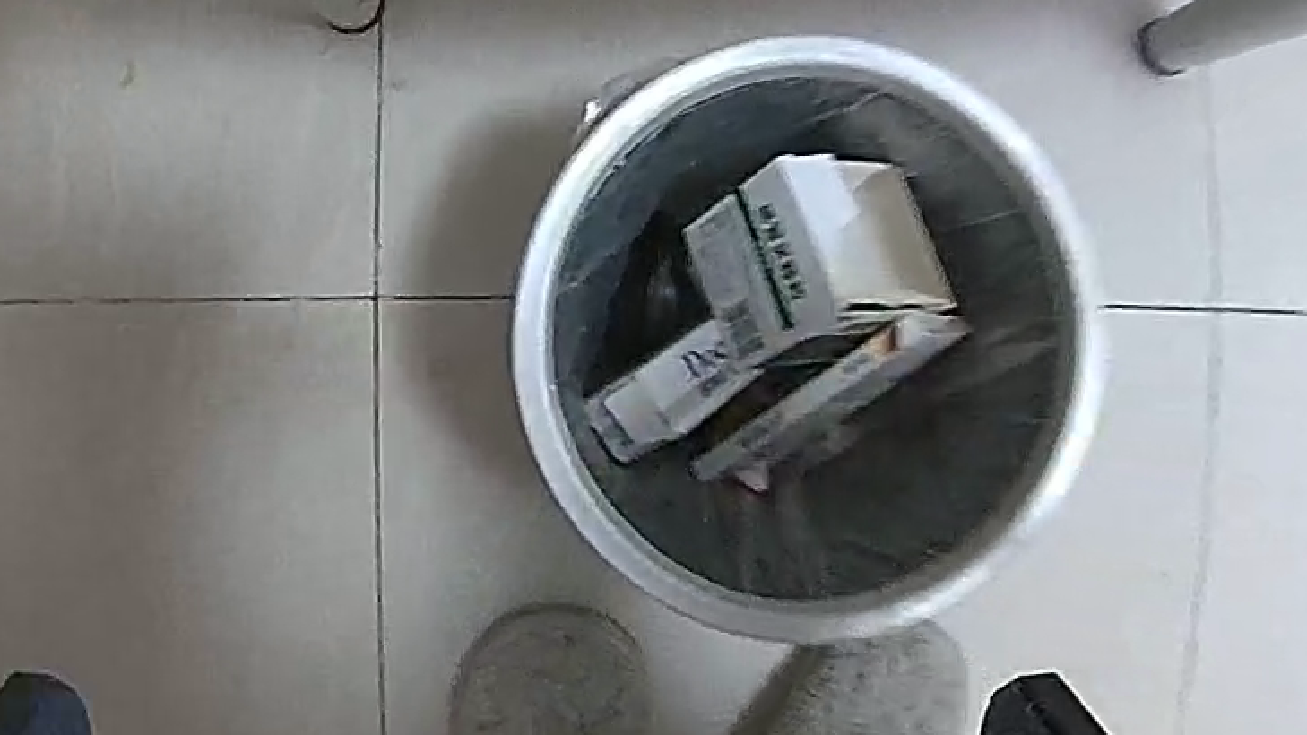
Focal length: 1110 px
Which vertical line of a 3x3 composition grid lies farther from the round bin seen at (863, 542): left or right?
Answer:
Left.
Which of the round bin seen at (863, 542) or the white carton box seen at (813, 242) would be the wrong answer to 'which is smaller in real life?'
Answer:
The round bin.
